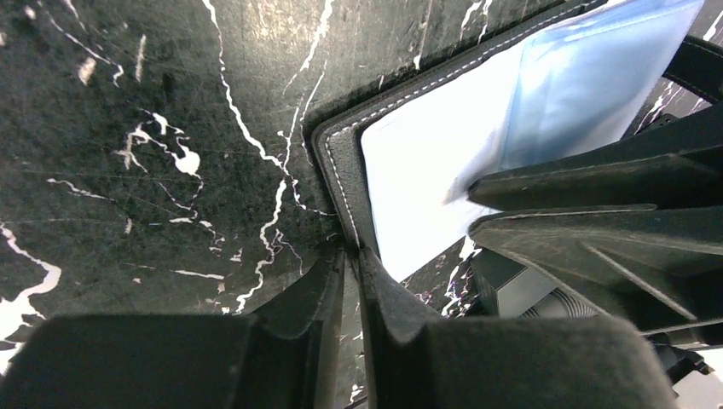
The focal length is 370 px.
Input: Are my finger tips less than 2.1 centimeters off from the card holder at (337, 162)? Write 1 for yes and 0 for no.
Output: 0
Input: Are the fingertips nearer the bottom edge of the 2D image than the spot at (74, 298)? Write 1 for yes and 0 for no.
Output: 0
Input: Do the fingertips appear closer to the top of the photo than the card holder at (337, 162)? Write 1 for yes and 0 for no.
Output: 0
